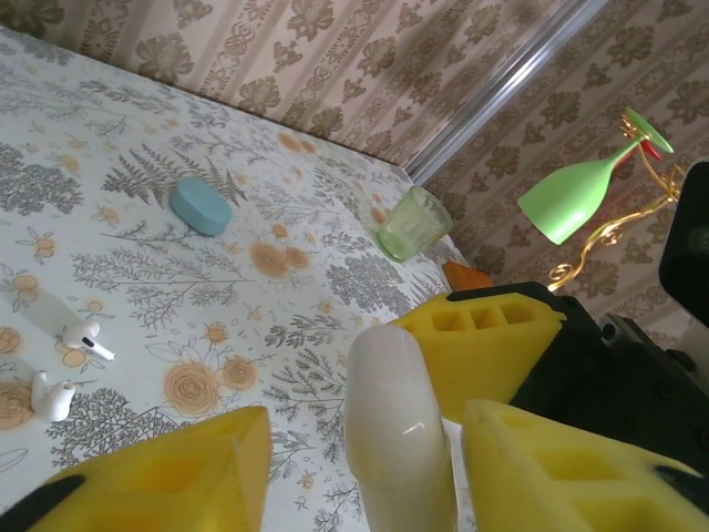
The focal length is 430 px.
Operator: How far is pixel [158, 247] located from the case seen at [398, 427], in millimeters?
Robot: 340 mm
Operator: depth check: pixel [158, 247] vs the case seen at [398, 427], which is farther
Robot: pixel [158, 247]
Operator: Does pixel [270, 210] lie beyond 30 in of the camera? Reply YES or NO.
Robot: NO
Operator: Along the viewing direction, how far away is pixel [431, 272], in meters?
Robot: 0.69 m
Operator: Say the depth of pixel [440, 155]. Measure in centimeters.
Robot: 92 cm
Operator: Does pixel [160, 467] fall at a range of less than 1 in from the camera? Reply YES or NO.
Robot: NO
